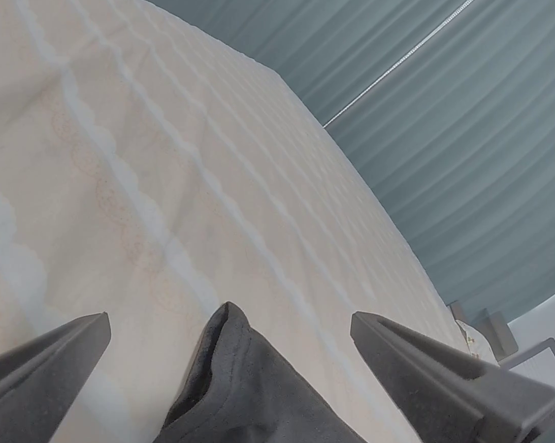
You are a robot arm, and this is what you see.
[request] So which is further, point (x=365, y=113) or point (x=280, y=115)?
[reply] point (x=365, y=113)
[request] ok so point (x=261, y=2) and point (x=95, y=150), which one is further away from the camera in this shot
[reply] point (x=261, y=2)
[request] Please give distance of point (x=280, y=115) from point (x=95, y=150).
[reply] 48.0 centimetres
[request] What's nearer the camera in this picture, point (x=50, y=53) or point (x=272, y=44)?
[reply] point (x=50, y=53)
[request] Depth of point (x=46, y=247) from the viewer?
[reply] 8.4 centimetres
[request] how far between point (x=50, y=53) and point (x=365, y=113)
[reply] 135.8 centimetres
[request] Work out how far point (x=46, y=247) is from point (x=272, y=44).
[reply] 151.5 centimetres
